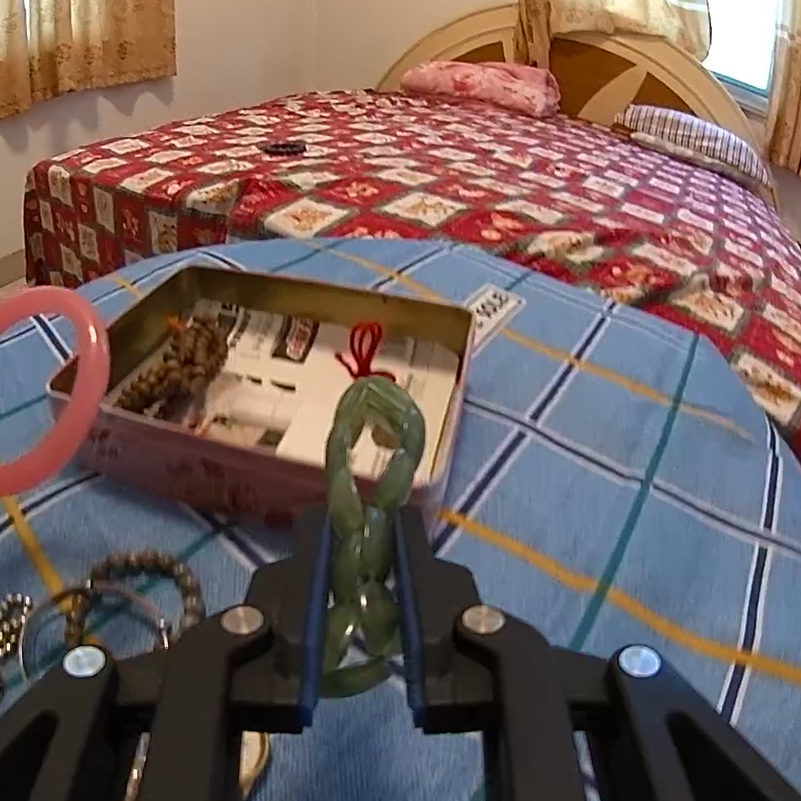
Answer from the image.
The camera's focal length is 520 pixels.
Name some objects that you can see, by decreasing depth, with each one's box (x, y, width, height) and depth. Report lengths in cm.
1. pink pillow: [402, 61, 158, 57], 165.9 cm
2. plaid pillow: [613, 104, 164, 104], 139.7 cm
3. metal tin box: [48, 266, 425, 261], 21.6 cm

